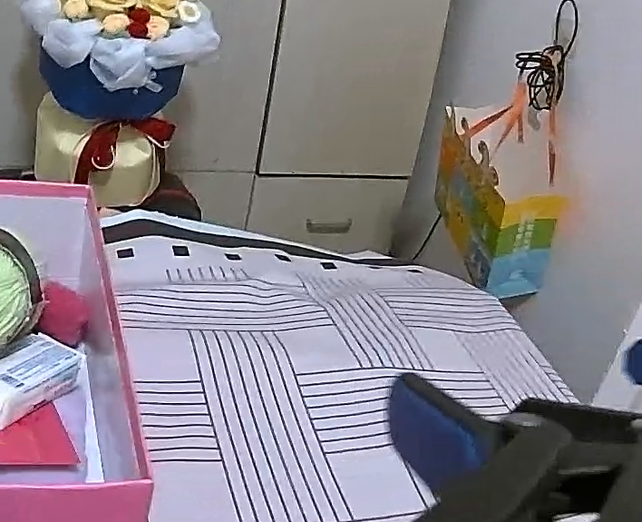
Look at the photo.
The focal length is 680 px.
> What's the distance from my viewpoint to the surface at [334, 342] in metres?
~0.56 meters
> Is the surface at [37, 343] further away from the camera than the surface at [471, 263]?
no
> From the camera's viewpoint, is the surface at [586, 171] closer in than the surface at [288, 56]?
yes
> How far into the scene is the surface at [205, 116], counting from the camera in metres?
~1.16 meters
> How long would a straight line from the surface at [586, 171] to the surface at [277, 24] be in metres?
~0.57 meters
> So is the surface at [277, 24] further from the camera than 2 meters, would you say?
no
